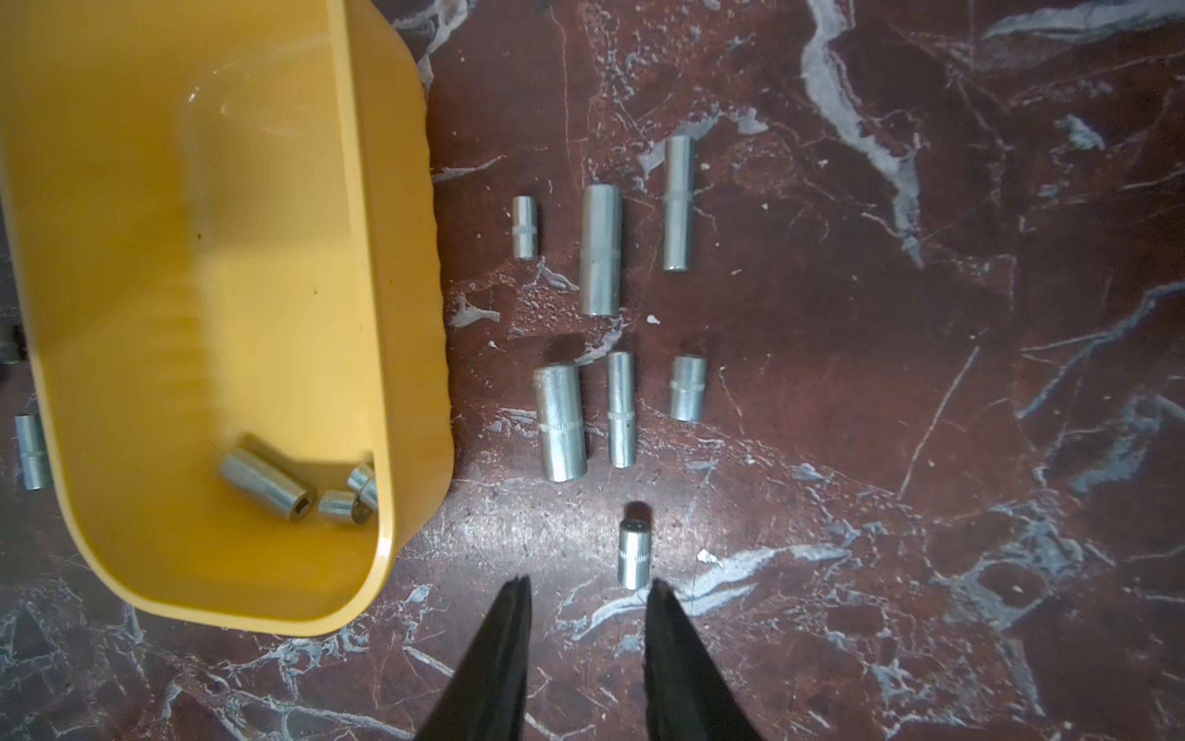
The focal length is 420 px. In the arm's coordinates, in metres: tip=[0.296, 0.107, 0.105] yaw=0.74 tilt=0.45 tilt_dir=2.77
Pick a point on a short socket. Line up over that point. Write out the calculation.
Short socket: pixel (689, 372)
Spot straight below the gripper: (629, 469)
Error right in the picture ~ 0.025 m
Error up in the picture ~ 0.044 m
Picture right, in the arm's axes = (cos(yaw), sin(yaw)) = (cos(0.74), sin(0.74)) = (0.738, 0.674)
Picture up, in the arm's axes = (-sin(yaw), cos(yaw)) = (-0.674, 0.738)
Move = error right * picture right + error up * picture up = 0.025 * (0.738, 0.674) + 0.044 * (-0.674, 0.738) = (-0.011, 0.049) m
New position = tip + move = (0.296, 0.107) + (-0.011, 0.049) = (0.285, 0.156) m
Length of the move = sqrt((-0.011)**2 + 0.049**2) = 0.050 m
Lined up before the move (within 0.02 m)? 0.050 >= 0.02, so no
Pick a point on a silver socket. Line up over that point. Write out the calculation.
Silver socket: pixel (557, 379)
Spot straight below the gripper: (629, 469)
Error right in the picture ~ -0.029 m
Error up in the picture ~ 0.040 m
Picture right, in the arm's axes = (cos(yaw), sin(yaw)) = (cos(0.74), sin(0.74)) = (0.738, 0.674)
Picture up, in the arm's axes = (-sin(yaw), cos(yaw)) = (-0.674, 0.738)
Move = error right * picture right + error up * picture up = -0.029 * (0.738, 0.674) + 0.040 * (-0.674, 0.738) = (-0.048, 0.010) m
New position = tip + move = (0.296, 0.107) + (-0.048, 0.010) = (0.248, 0.117) m
Length of the move = sqrt((-0.048)**2 + 0.010**2) = 0.049 m
Lined up before the move (within 0.02 m)? 0.049 >= 0.02, so no
